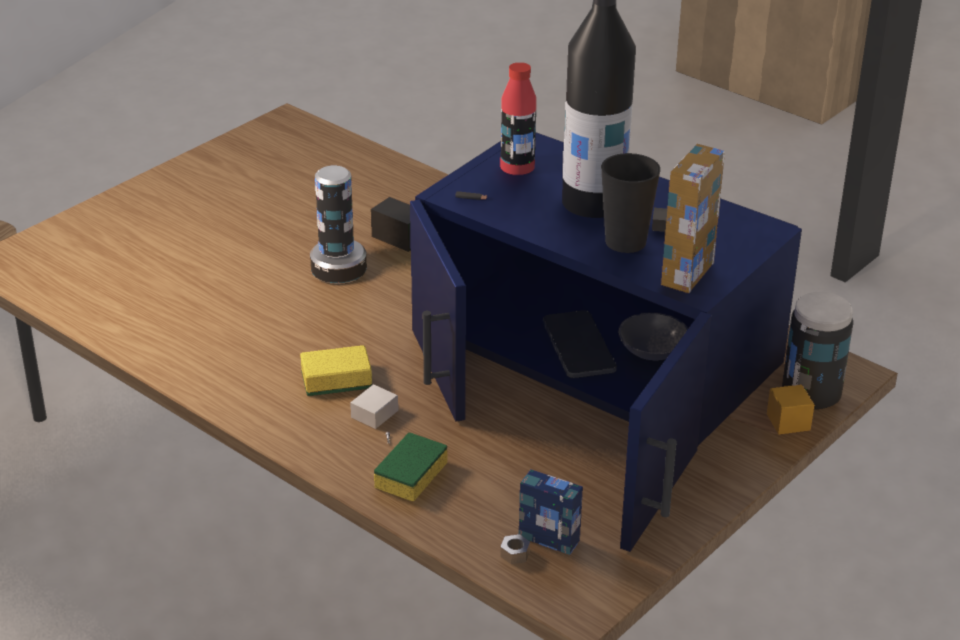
i need the depth for the bowl at <651, 335>
Roughly is fine.
Estimated at 2.4 m.

Work out how far the cup at <628, 199> is from the camera's viewpoint. Roughly is fine.
Around 2.2 m.

distance camera the block at <392, 223>
Roughly is fine.
Roughly 2.6 m.

Range to the sponge at <410, 466>? Roughly is fine.
Close to 2.2 m.

Is distance camera to point <491, 197> smaller than 3.8 m? Answer yes or no.
Yes.

Judging by depth only, is point <658, 450> nearer to the viewer than point <471, 324>? Answer yes or no.
Yes.

